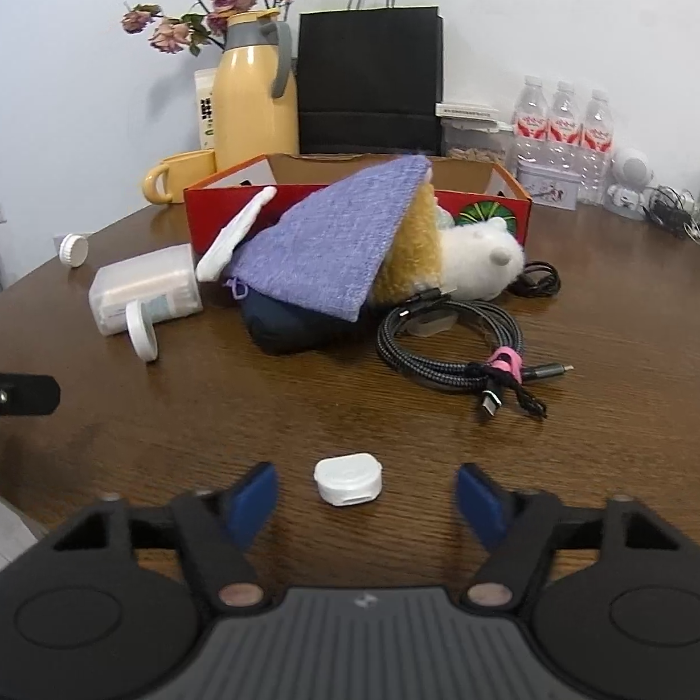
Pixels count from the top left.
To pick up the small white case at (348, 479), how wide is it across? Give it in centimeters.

3 centimeters, roughly.

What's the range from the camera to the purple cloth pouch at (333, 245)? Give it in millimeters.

The depth is 227 millimeters.

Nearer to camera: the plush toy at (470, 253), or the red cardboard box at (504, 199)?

That's the plush toy.

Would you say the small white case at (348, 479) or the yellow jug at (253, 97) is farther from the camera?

The yellow jug is the farther one.

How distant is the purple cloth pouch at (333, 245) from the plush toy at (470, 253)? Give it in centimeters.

It comes to 10 centimeters.

